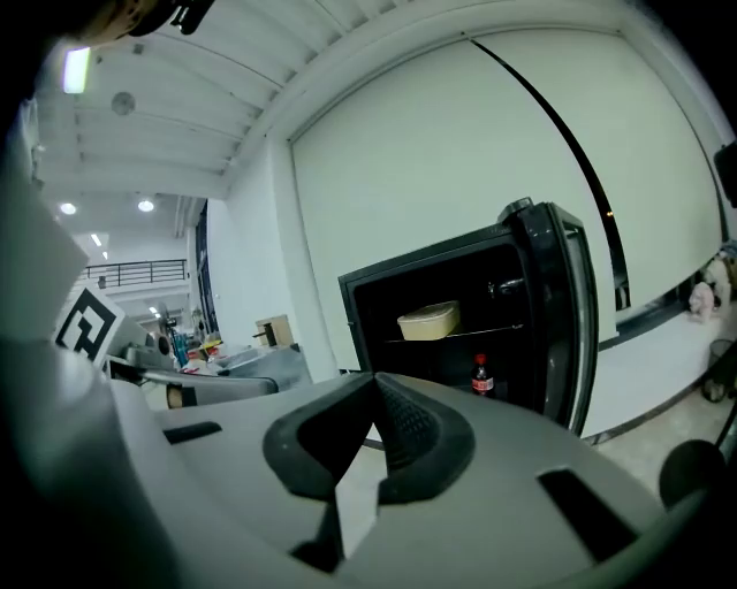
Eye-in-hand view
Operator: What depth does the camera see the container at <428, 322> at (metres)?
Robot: 0.332 metres
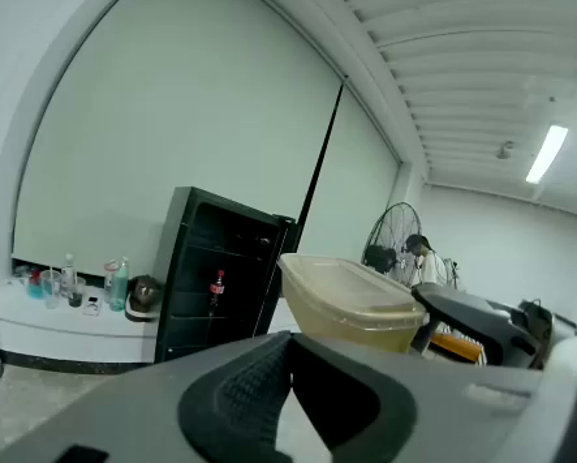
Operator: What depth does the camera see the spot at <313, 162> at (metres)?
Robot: 1.629 metres
